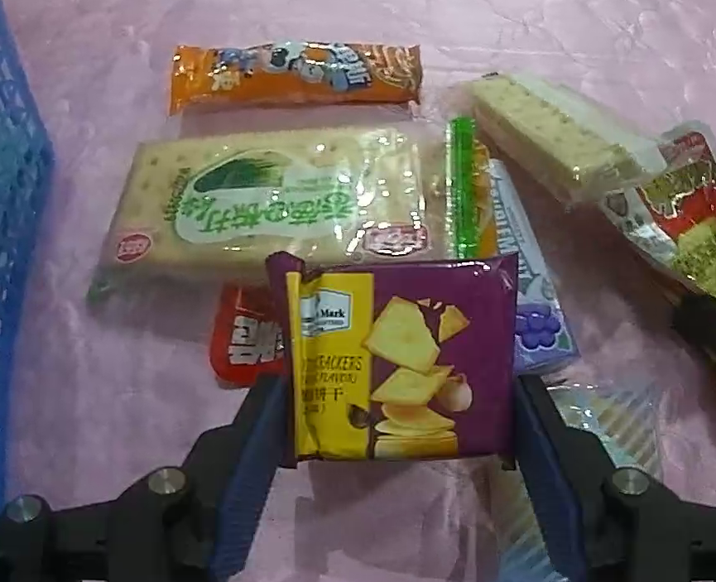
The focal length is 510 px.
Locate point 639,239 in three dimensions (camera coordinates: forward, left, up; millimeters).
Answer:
(170, -106, 18)

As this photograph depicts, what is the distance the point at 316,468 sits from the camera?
0.150 meters

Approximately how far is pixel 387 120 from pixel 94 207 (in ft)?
0.422

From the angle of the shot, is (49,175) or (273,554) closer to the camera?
(273,554)

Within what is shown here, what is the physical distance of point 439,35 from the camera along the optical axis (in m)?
0.236

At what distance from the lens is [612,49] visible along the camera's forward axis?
0.244 metres

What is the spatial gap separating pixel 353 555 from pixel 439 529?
0.028 meters

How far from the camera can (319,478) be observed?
0.490ft

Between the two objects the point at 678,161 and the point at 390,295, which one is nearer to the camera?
the point at 390,295

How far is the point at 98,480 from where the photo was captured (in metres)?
0.143

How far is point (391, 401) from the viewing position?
0.120 meters

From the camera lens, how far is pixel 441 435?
0.117 m

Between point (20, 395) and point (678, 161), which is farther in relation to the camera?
point (678, 161)

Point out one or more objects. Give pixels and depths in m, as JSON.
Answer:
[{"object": "purple cracker packet", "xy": [401, 358], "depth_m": 0.121}]

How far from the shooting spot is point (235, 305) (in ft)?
0.546

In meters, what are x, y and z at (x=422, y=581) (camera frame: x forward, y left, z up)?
(0.136, -0.018, -0.089)

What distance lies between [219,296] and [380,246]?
59 mm

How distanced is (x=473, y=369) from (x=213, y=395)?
8.5 centimetres
